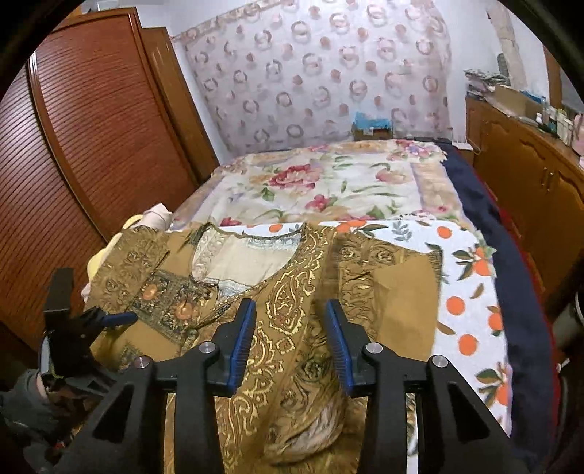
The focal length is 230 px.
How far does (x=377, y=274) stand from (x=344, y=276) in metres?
0.041

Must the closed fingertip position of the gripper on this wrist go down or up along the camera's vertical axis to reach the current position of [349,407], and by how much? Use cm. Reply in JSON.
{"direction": "down", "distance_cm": 10.4}

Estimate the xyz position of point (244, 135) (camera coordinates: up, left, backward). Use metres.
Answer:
(1.113, 0.454, -1.995)

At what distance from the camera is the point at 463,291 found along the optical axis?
0.206 m

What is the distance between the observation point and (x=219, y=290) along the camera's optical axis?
31.6cm

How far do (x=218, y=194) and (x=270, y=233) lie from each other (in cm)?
89.5

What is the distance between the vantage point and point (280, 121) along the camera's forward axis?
1831 millimetres

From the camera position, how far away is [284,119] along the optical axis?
1809 millimetres

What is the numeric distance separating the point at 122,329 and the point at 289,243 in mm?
309

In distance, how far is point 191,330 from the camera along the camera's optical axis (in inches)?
10.67

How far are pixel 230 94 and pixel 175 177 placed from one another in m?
1.146

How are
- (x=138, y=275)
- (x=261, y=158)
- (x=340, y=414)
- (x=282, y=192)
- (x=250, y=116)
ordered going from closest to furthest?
(x=340, y=414), (x=138, y=275), (x=282, y=192), (x=261, y=158), (x=250, y=116)

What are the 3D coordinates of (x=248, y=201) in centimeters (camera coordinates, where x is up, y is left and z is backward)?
(22.3, 19.7, -103.0)

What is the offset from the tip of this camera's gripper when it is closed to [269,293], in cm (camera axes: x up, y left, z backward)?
(-1.3, 2.4, -11.9)

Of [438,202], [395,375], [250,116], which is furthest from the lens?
[250,116]

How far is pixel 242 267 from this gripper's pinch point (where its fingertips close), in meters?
0.220

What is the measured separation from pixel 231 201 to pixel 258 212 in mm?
239

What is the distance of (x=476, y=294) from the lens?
195 millimetres

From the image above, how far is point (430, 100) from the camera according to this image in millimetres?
1310

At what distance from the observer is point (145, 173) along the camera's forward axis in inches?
37.88

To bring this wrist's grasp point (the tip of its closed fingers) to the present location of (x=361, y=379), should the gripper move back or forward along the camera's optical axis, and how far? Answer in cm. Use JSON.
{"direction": "back", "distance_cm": 6.3}

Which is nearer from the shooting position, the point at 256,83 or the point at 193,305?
the point at 193,305

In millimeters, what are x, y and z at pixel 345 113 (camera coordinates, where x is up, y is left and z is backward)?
(1154, -464, -1652)

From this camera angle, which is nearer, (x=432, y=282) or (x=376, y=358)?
(x=376, y=358)

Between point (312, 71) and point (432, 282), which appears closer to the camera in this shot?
point (432, 282)

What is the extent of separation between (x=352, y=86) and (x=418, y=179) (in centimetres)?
120.3

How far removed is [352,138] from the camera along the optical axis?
1.792 metres
